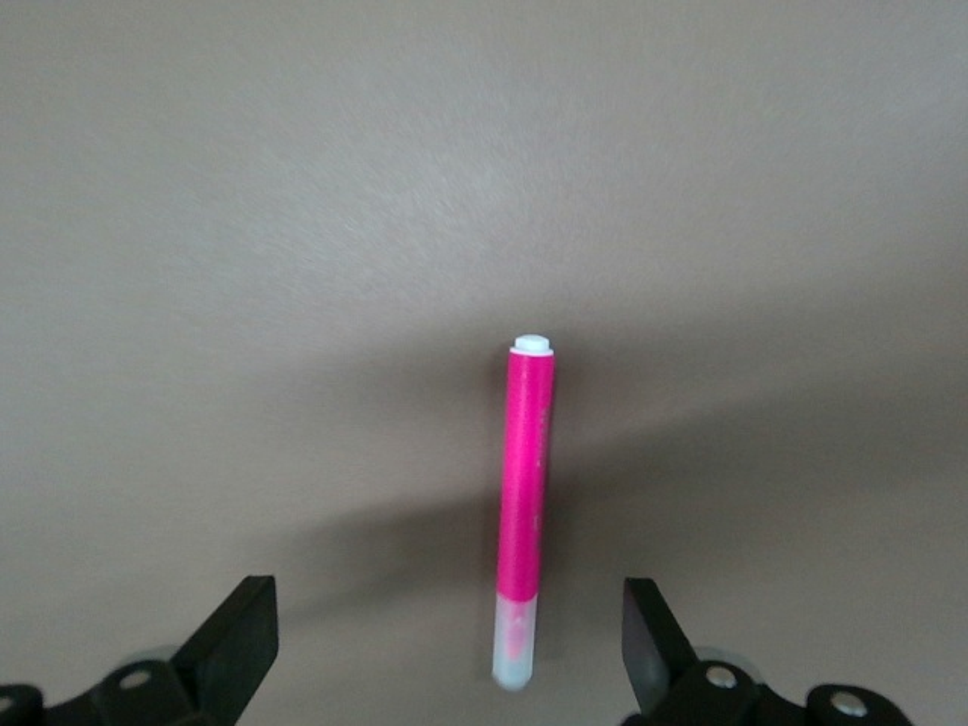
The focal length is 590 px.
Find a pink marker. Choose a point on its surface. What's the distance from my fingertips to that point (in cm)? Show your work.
Where the fingertips would meet: at (451, 591), depth ~ 16.4 cm
Pink marker: at (524, 515), depth ~ 20.6 cm
Forward = object depth - fingertip depth = 20.6 - 16.4 = 4.2 cm
Right of the fingertips ~ 2.3 cm
Down from the fingertips ~ -1.1 cm
Straight-line distance = sqrt(forward**2 + right**2 + down**2) = sqrt(4.2**2 + 2.3**2 + (-1.1)**2) = 4.9 cm
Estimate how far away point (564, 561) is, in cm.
22.4
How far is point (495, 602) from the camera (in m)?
0.23
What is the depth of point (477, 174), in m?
0.20
